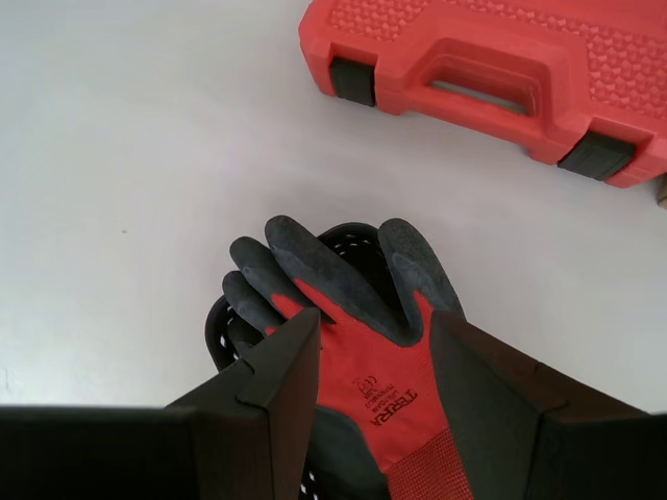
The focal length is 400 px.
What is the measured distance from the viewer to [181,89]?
1.133ft

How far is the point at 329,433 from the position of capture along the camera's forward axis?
0.891ft

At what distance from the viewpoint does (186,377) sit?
1.007 ft

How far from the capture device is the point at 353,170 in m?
0.31

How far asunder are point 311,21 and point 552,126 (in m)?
0.17

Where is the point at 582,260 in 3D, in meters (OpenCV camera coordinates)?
(0.169, 0.006, 0.280)

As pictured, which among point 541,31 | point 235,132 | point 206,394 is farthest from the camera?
point 235,132

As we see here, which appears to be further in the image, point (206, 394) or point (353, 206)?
point (353, 206)

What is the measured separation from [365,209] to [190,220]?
142 mm

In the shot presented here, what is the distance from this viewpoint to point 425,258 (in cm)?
20.0

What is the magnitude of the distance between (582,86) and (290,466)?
25.8 cm

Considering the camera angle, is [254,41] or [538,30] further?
[254,41]

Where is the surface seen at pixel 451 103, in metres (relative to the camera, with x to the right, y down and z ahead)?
(0.073, -0.098, 0.264)

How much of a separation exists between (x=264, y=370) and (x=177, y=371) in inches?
10.76

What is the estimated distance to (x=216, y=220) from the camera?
12.69 inches

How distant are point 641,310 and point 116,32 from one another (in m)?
0.48

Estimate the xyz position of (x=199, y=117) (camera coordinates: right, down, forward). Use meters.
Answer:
(-0.118, -0.114, 0.339)

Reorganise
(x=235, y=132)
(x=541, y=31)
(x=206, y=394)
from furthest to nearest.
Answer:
(x=235, y=132) > (x=541, y=31) > (x=206, y=394)

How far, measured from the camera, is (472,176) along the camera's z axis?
299 mm

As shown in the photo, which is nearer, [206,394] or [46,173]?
[206,394]

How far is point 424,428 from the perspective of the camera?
215mm

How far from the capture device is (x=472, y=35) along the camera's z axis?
245mm

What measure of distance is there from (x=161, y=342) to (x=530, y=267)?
283 millimetres
